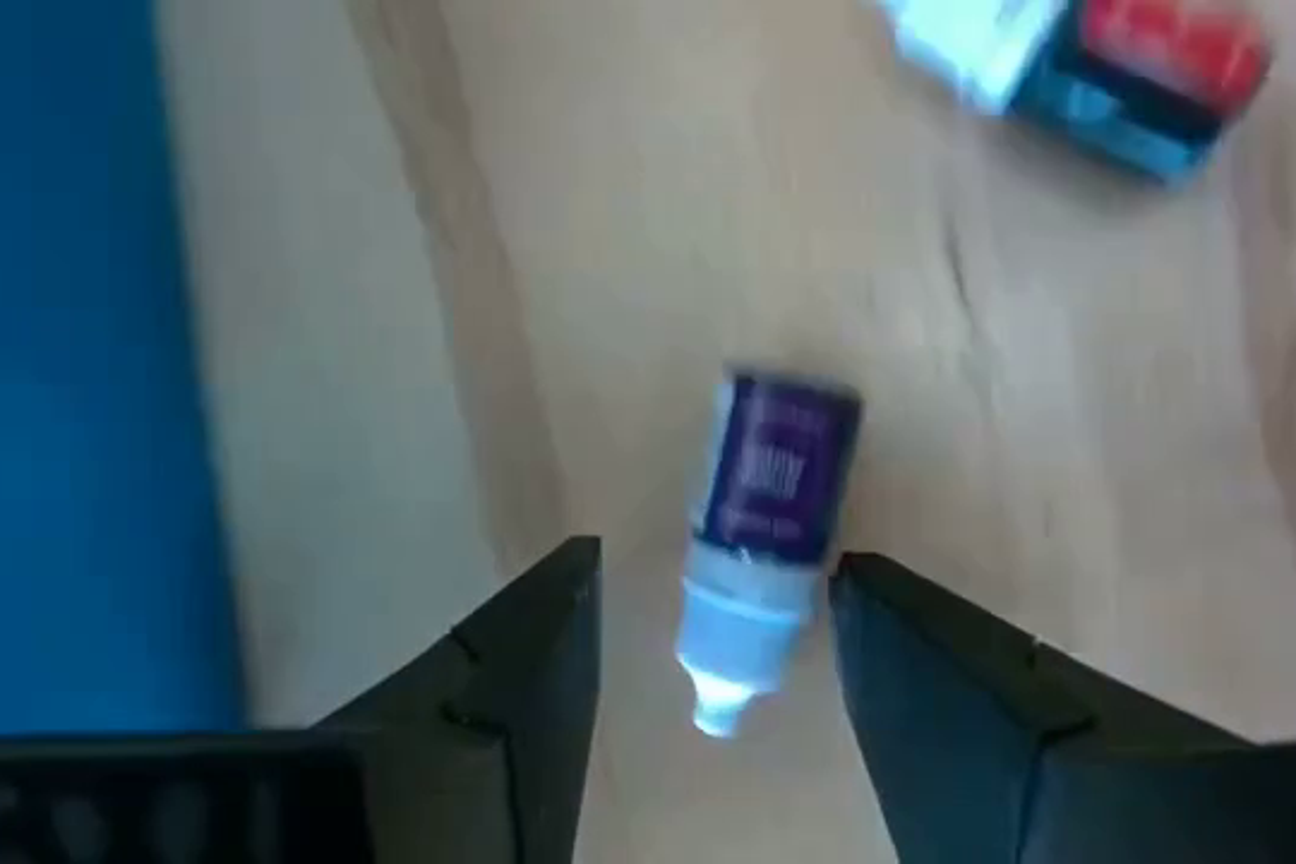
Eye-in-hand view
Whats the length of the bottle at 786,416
approximately 5.3 centimeters
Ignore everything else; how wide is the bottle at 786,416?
approximately 1.7 centimeters
